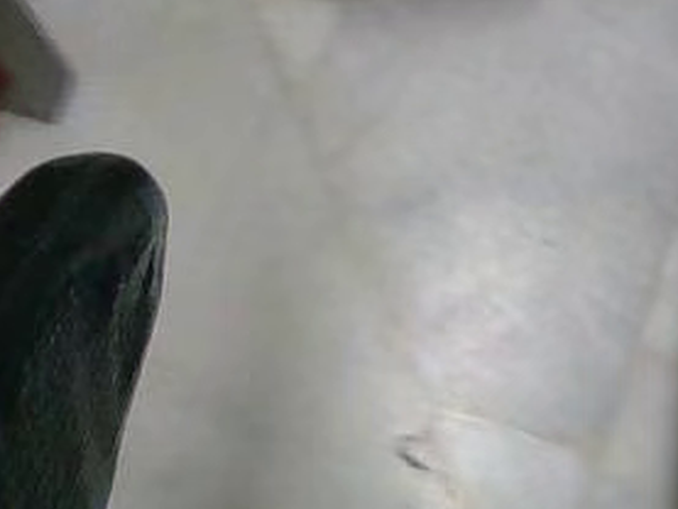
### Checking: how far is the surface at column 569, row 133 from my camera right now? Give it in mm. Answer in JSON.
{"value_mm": 759}

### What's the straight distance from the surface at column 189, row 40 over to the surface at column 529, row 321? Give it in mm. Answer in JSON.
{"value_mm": 328}

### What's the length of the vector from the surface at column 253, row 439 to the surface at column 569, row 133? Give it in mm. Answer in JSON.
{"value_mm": 328}

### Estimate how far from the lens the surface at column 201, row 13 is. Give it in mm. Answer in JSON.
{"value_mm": 742}

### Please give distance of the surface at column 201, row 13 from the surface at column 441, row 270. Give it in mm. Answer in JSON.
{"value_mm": 263}

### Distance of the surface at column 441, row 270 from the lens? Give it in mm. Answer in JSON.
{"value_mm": 735}

